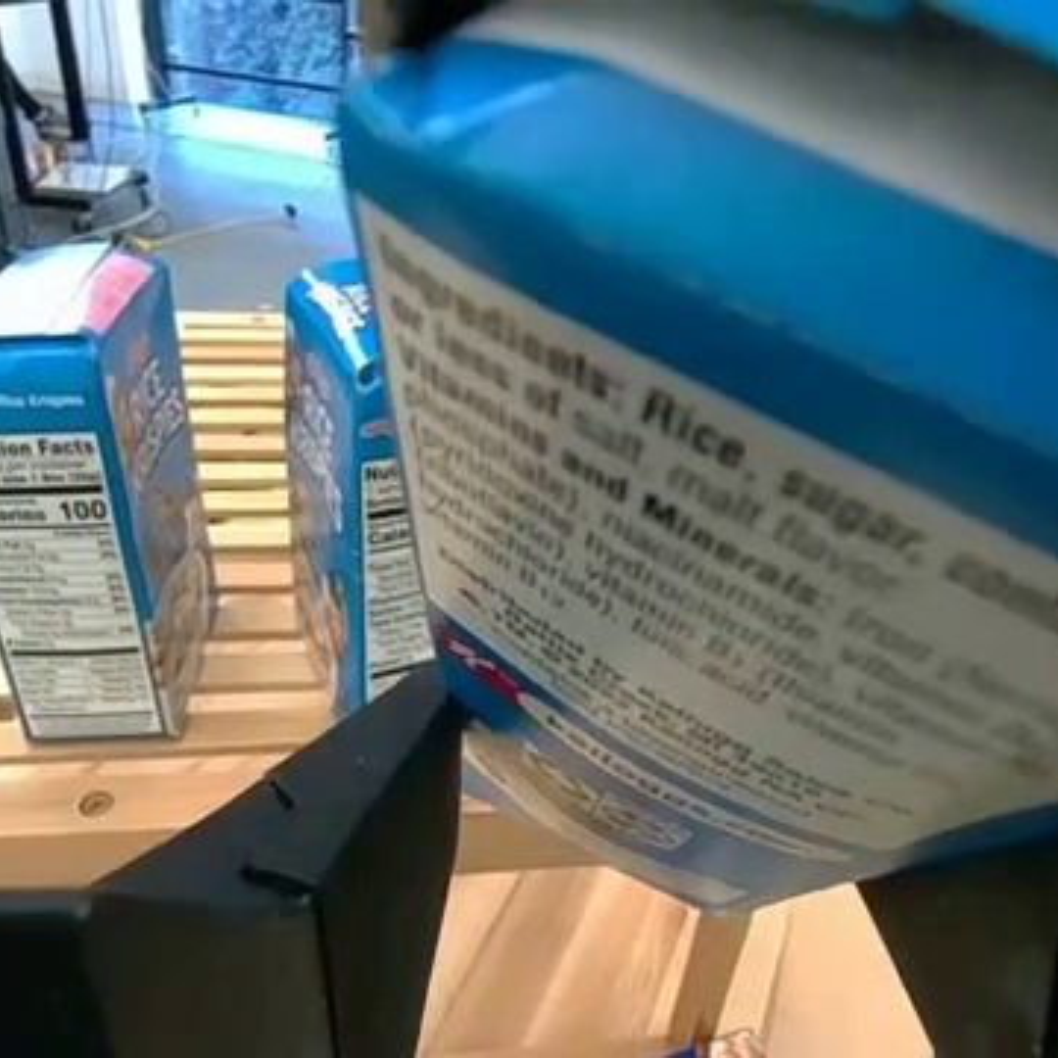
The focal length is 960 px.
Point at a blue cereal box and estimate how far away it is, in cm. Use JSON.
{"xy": [51, 383], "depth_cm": 21.3}
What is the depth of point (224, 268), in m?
3.51
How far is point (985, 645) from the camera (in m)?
0.05
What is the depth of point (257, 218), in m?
4.08
